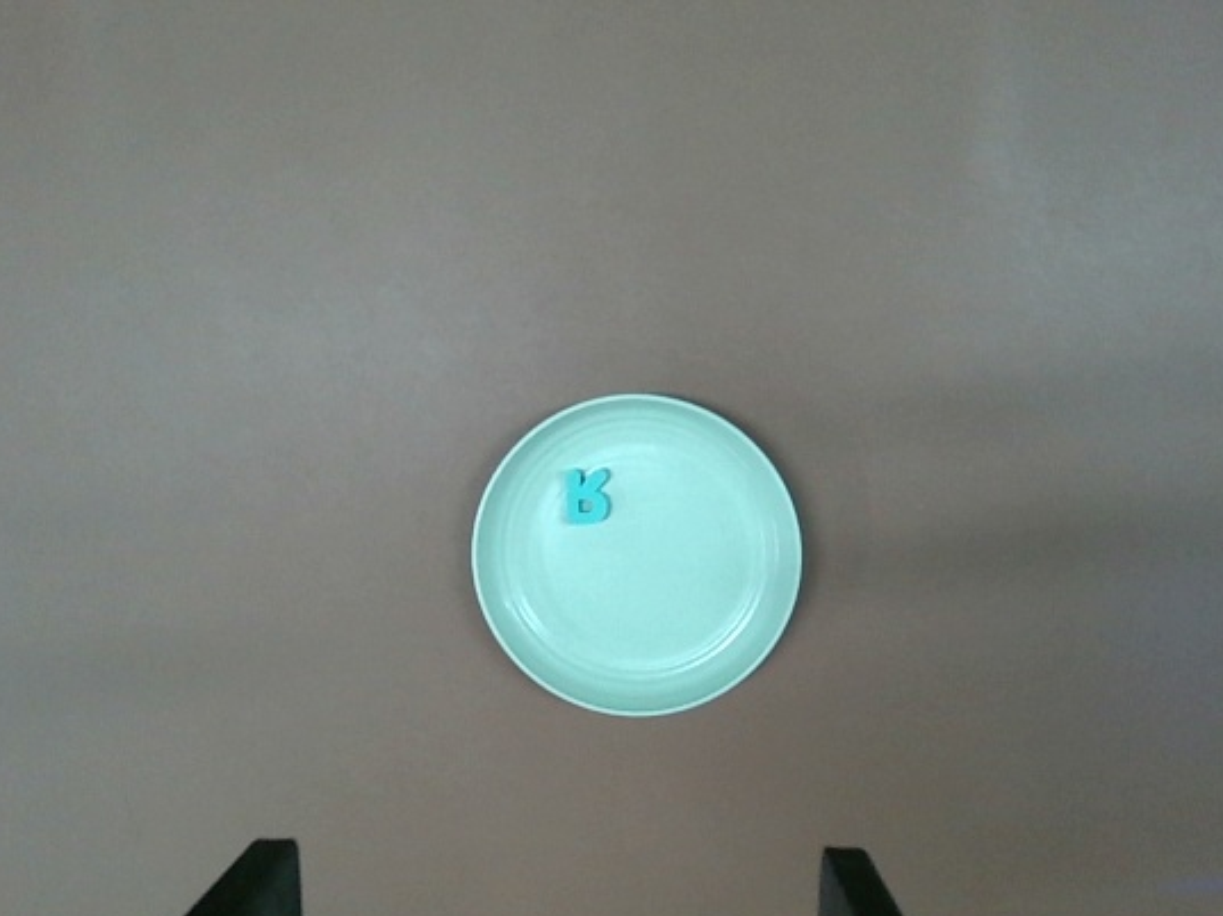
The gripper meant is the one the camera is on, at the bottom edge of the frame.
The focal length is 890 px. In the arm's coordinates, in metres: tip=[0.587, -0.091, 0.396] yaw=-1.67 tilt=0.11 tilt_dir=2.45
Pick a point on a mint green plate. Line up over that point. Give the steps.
Mint green plate: pixel (638, 582)
Where the gripper would land: (638, 543)
Gap right in the image ≈ -0.001 m
Gap up in the image ≈ -0.024 m
Image right, in the arm's axes = (cos(yaw), sin(yaw)) = (cos(-1.67), sin(-1.67)) = (-0.099, -0.995)
Image up, in the arm's axes = (-sin(yaw), cos(yaw)) = (0.995, -0.099)
Move = gap right × image right + gap up × image up = -0.001 × (-0.099, -0.995) + (-0.024) × (0.995, -0.099) = (-0.024, 0.003) m
New position = tip + move = (0.587, -0.091) + (-0.024, 0.003) = (0.563, -0.088) m
Length of the move = √((-0.024)² + 0.003²) = 0.024 m
Lined up before the move (within 0.02 m)? 0.024 ≥ 0.02, so no
